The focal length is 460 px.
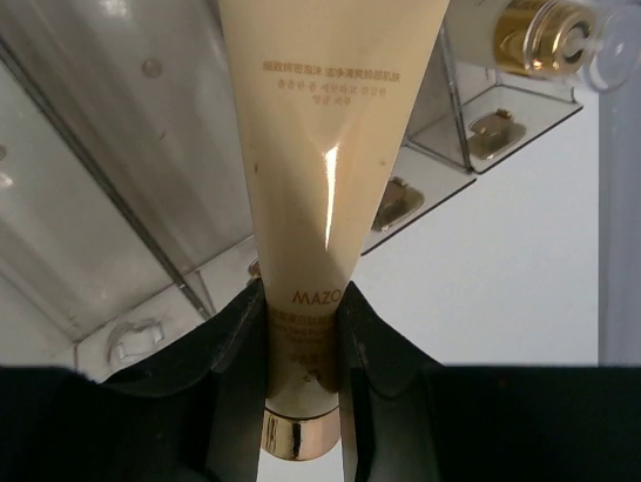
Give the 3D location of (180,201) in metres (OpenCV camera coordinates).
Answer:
(-0.076, -0.021, 0.249)

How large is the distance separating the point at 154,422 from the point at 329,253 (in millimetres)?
62

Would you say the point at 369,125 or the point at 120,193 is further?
the point at 120,193

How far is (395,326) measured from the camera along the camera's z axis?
1.243 feet

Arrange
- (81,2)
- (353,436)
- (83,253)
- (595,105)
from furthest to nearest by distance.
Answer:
1. (595,105)
2. (83,253)
3. (81,2)
4. (353,436)

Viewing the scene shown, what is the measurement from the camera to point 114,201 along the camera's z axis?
23.3 cm

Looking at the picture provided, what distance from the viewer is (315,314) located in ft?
0.369

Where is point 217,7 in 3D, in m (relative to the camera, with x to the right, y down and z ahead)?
(-0.048, -0.110, 0.214)

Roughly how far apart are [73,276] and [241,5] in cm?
20.7

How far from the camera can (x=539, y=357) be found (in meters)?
0.518

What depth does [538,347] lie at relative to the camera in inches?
19.90

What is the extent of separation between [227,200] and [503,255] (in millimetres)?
259

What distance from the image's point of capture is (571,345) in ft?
1.777

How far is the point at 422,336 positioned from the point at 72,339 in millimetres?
272

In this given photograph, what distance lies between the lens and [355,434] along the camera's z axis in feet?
0.235

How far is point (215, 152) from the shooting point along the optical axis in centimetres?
24.6

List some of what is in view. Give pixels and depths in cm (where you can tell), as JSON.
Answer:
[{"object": "pale beige plastic squeeze tube", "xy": [326, 121], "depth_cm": 9.0}, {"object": "gold-capped glass vial", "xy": [550, 33]}]
